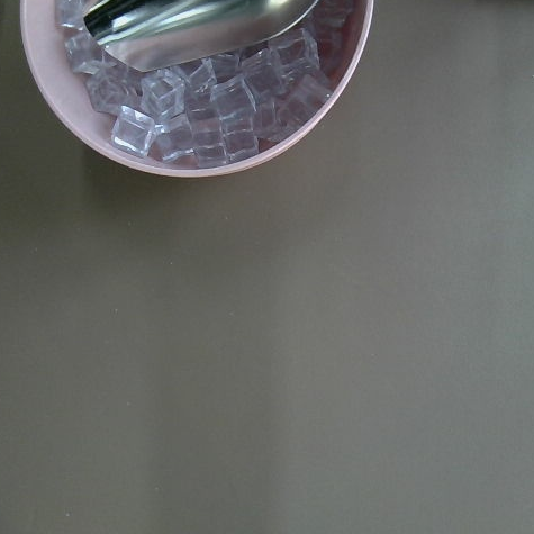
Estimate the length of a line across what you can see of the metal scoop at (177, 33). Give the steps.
True span ~ 12.3 cm
Edges: (90, 33), (282, 33)
Apparent span = 282 - 90 = 192 px
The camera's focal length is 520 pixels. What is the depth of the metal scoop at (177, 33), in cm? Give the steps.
Depth = focal length * true span / apparent span = 520 * 12.3 / 192 = 33.3 cm
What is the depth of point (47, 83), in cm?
31.7
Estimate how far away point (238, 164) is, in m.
0.296
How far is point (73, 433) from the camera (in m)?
0.392
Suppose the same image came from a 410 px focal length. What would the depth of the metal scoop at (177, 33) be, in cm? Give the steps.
Depth = focal length * true span / apparent span = 410 * 12.3 / 192 = 26.3 cm
